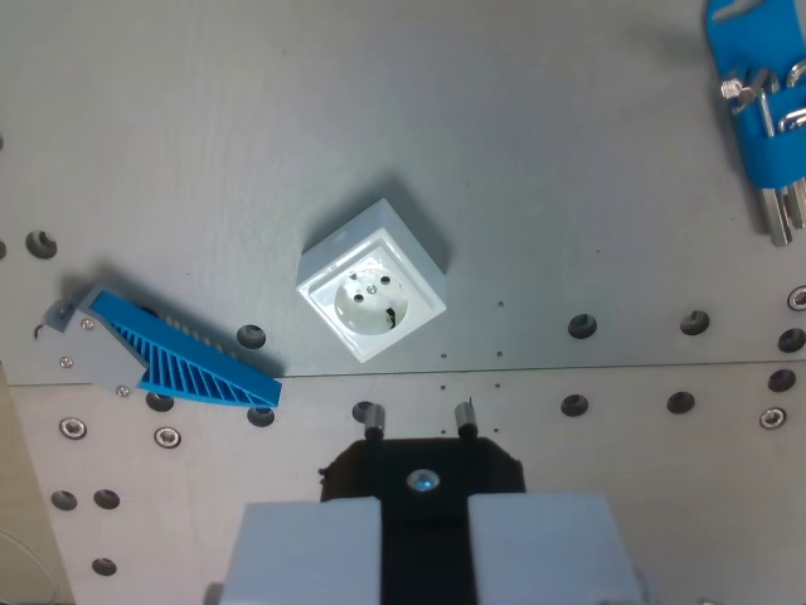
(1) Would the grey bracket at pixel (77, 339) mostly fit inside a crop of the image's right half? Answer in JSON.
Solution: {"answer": "no"}
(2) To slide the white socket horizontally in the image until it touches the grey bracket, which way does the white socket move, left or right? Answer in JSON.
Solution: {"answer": "left"}
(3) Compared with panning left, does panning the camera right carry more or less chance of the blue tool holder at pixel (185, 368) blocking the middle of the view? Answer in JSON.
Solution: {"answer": "less"}
